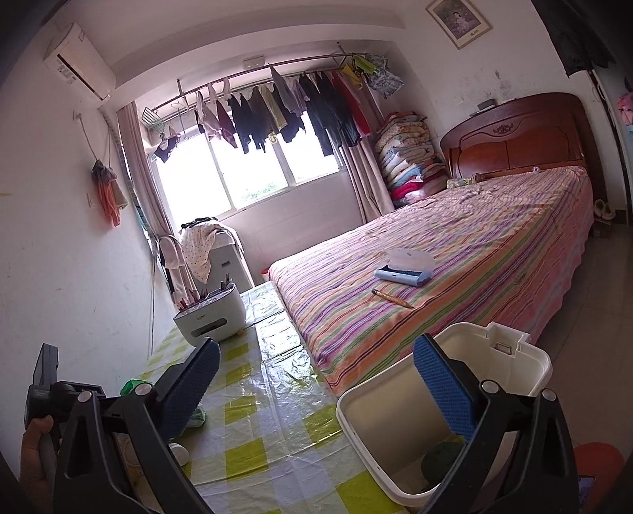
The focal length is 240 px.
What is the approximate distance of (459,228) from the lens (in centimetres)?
71.9

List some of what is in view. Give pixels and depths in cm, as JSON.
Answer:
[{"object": "striped sheet", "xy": [455, 284], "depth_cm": 42.1}, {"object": "white plastic bin", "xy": [396, 411], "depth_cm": 26.7}]

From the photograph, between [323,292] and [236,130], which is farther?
[236,130]

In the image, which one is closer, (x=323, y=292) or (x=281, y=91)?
(x=323, y=292)

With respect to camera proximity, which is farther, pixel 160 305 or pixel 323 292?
pixel 160 305

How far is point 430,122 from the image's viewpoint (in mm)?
2203

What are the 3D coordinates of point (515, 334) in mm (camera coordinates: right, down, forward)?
(245, 81, 217)

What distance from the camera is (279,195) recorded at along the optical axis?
282.5 centimetres

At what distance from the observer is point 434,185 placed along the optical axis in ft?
7.556

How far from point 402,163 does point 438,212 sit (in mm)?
1561

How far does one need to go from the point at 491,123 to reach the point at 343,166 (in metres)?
1.936

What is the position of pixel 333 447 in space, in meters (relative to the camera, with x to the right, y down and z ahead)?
(0.017, 0.183, 0.200)

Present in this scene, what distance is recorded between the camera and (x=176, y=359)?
61.0 centimetres

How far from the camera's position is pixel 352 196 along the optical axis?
3040mm

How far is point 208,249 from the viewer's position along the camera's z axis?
6.853ft

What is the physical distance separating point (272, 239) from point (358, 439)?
2768mm

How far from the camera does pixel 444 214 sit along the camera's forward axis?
105.6cm

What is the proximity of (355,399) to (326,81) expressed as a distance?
9.789 feet
